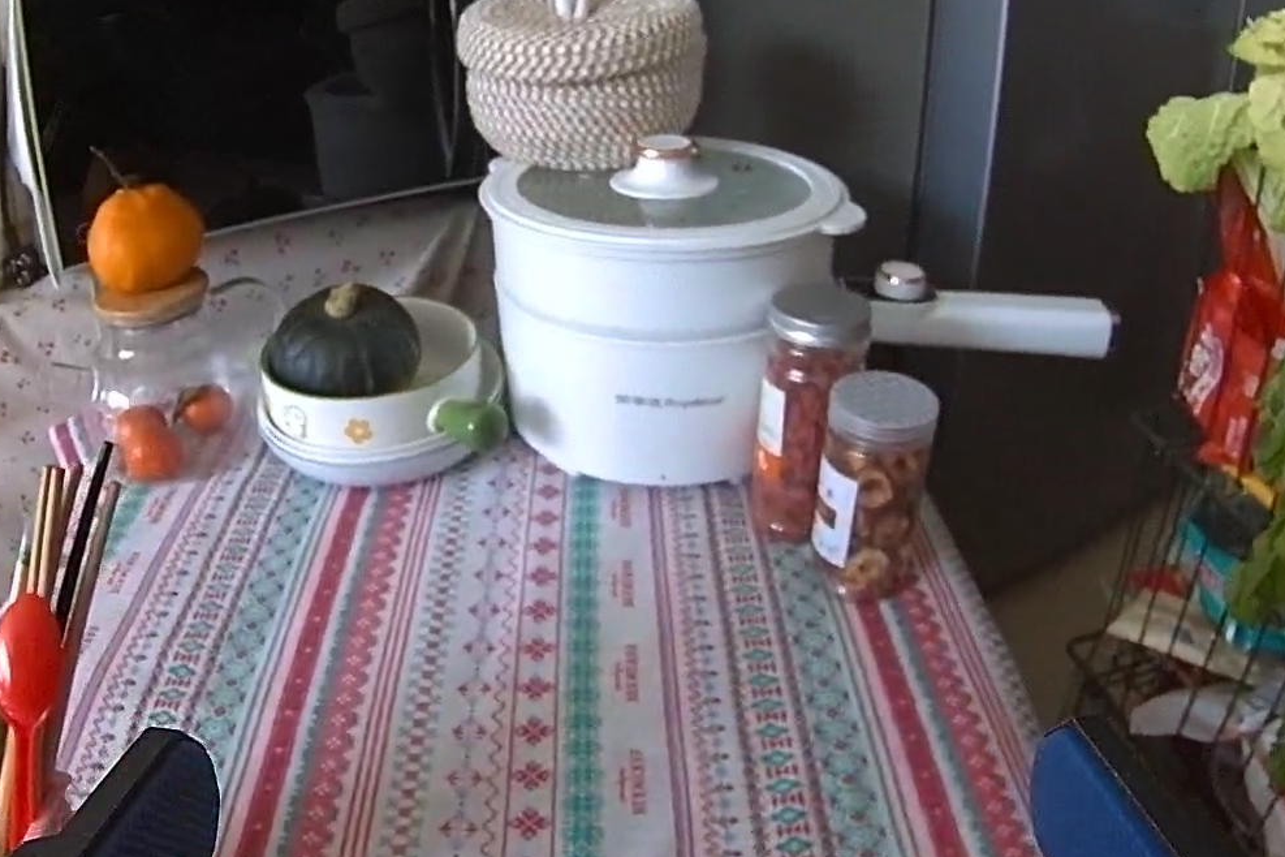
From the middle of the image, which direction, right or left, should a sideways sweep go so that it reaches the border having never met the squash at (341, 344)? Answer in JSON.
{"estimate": "right"}
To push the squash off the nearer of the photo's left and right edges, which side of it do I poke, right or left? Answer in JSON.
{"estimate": "right"}
